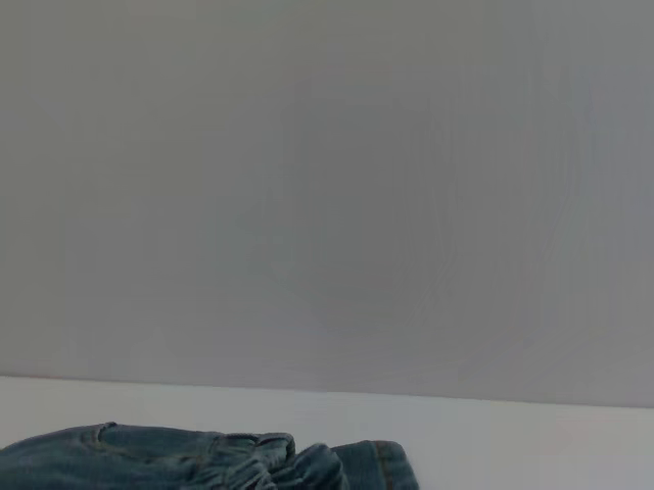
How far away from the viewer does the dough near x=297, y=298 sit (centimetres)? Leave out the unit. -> not in this picture
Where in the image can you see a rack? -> rack not visible
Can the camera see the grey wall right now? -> yes
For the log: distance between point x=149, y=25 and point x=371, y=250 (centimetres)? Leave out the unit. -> 24.1
